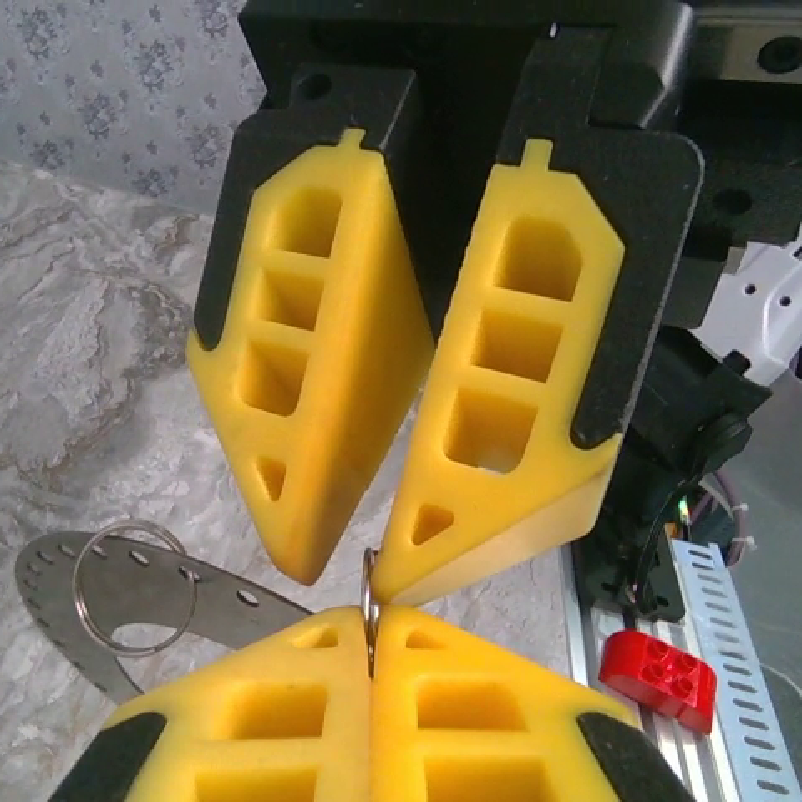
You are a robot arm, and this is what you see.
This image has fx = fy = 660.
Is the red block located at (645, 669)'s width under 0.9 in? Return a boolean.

false

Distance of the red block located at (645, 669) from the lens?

around 36.6 cm

